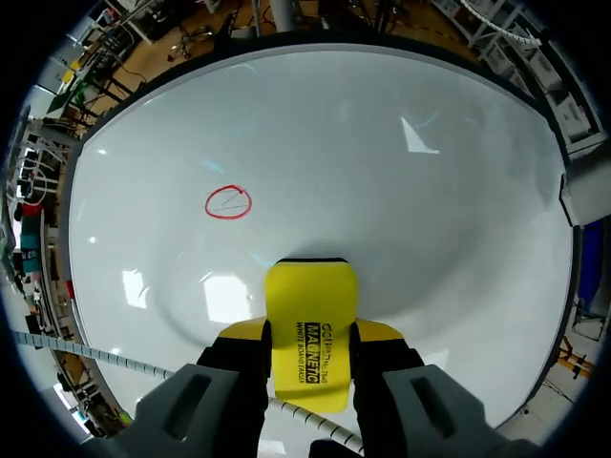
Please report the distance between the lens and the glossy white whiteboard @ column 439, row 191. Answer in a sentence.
The camera is separated from the glossy white whiteboard @ column 439, row 191 by 4.8 inches.
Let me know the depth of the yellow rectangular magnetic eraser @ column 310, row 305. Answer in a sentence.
The yellow rectangular magnetic eraser @ column 310, row 305 appears at a camera distance of 3.8 inches.
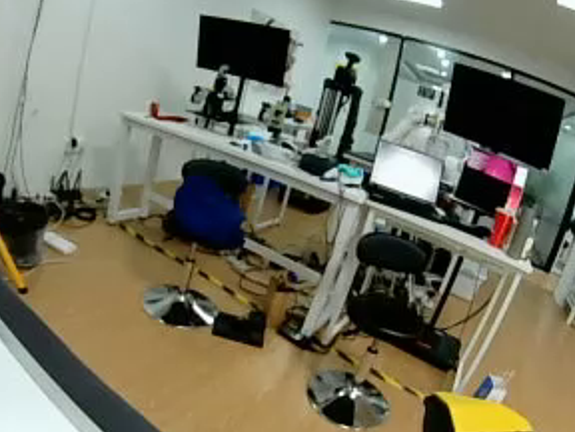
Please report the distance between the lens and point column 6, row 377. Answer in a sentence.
The camera is separated from point column 6, row 377 by 12.7 inches.
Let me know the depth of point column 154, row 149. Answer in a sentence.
Point column 154, row 149 appears at a camera distance of 105.7 inches.
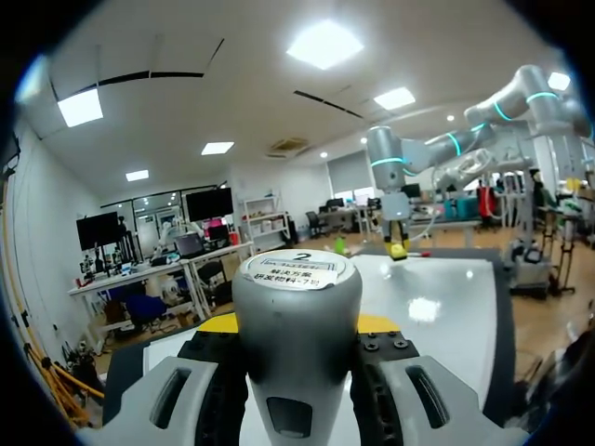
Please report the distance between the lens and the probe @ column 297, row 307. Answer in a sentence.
The camera is separated from the probe @ column 297, row 307 by 2.4 inches.
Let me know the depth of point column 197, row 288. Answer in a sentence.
Point column 197, row 288 appears at a camera distance of 72.5 inches.
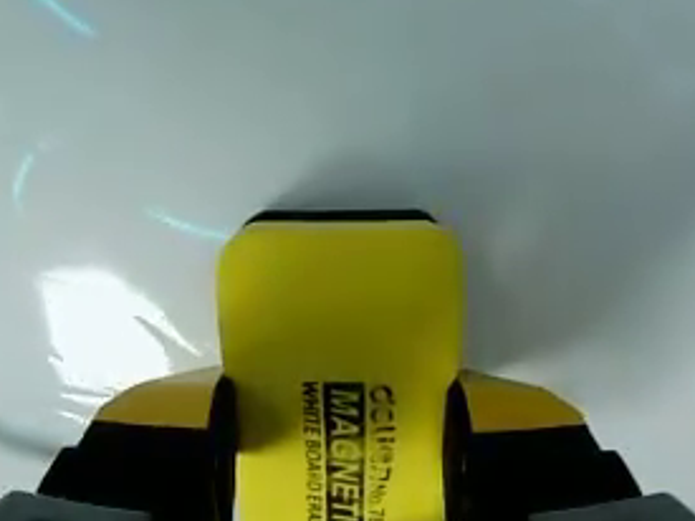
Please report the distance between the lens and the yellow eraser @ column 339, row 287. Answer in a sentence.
The camera is separated from the yellow eraser @ column 339, row 287 by 3.8 inches.
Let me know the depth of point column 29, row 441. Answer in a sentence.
Point column 29, row 441 appears at a camera distance of 5.7 inches.
